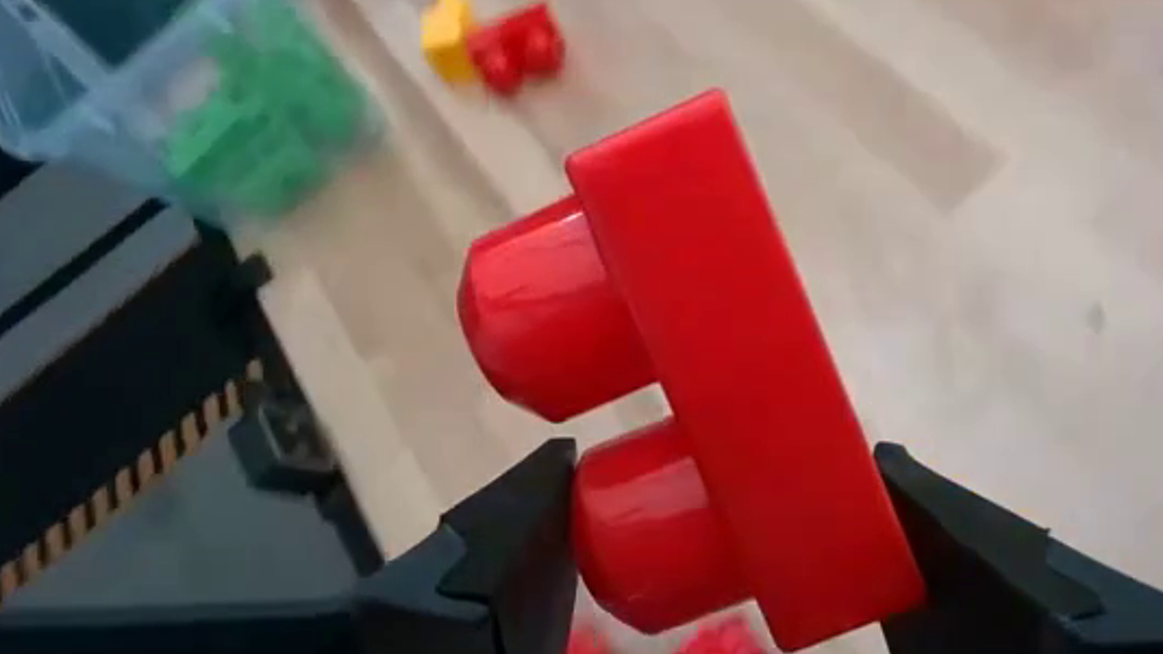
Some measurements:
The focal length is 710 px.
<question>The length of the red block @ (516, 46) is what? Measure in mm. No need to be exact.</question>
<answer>62 millimeters</answer>
